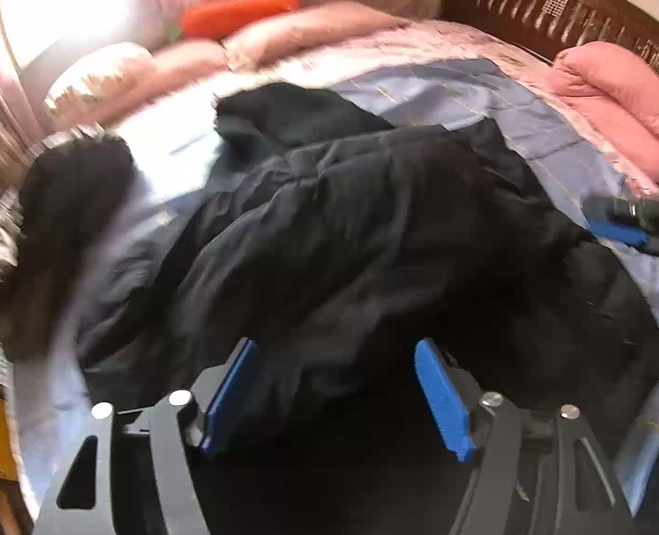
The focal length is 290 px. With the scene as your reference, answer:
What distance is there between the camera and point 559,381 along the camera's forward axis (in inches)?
8.04

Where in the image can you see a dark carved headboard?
[569,11]

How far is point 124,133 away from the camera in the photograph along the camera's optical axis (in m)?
0.595

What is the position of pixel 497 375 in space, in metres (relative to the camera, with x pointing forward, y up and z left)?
(0.220, -0.099, -0.154)

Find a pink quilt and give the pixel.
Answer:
(315, 34)

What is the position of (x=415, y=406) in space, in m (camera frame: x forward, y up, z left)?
(0.214, -0.116, -0.071)

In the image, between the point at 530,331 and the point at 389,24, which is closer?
the point at 530,331

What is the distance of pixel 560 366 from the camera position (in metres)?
0.211

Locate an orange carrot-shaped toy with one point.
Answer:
(238,11)

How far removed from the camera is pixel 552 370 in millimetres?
212

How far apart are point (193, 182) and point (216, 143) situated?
0.113 meters

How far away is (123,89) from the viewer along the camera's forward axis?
57.8cm

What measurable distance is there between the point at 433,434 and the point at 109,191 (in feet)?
1.726

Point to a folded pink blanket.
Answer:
(617, 106)

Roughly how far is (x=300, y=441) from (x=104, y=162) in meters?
0.456

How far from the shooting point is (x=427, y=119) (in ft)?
1.700

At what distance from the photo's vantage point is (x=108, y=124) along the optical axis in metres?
0.621

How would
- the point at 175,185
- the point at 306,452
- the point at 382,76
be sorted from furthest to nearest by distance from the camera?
1. the point at 382,76
2. the point at 175,185
3. the point at 306,452

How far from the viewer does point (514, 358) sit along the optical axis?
0.744ft

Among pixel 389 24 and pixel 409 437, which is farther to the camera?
pixel 389 24

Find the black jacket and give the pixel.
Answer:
(335, 231)

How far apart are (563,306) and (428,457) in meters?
0.215
